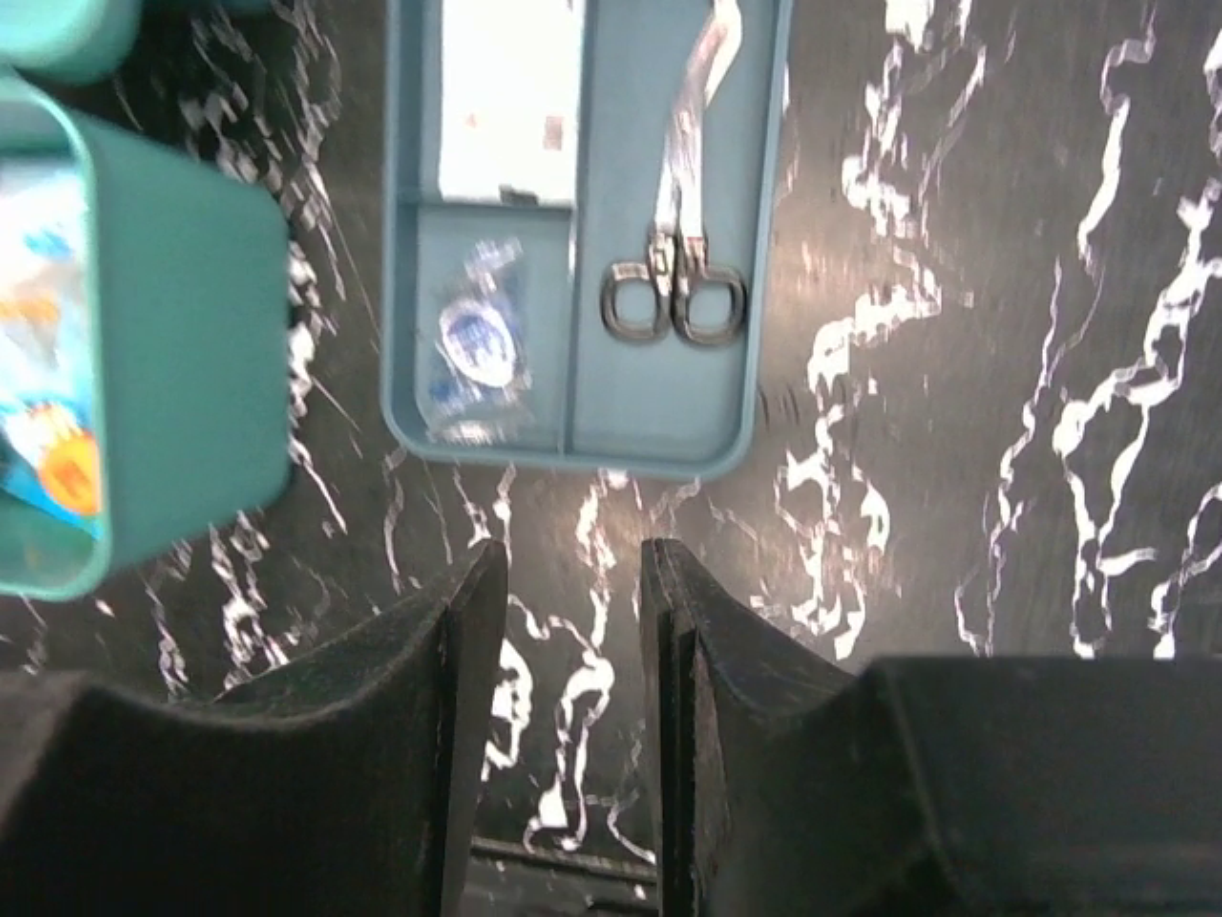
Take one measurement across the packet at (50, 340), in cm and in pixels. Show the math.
True size ≈ 14.5 cm
Edges: (50, 159), (50, 512)
Size in the image = 512 - 159 = 353 px
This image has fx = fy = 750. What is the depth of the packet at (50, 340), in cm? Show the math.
Distance = focal length × true size / size in the image = 750 × 14.5 / 353 = 30.8 cm
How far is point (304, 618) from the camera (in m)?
0.37
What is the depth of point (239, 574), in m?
0.37
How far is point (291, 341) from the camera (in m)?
0.35
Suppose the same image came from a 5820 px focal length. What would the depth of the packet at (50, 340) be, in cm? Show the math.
Distance = focal length × true size / size in the image = 5820 × 14.5 / 353 = 239.1 cm
